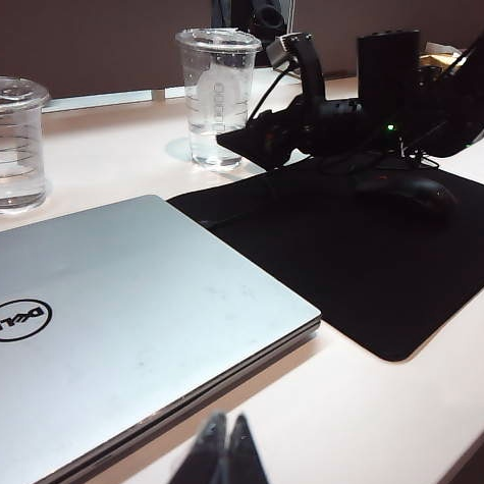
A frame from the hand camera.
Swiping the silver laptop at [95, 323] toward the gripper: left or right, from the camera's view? right
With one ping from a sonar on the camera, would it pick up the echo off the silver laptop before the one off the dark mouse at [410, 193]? yes
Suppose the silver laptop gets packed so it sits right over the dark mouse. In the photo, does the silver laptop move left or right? right
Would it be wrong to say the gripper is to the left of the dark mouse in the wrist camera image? no
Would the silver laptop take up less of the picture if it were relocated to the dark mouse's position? yes
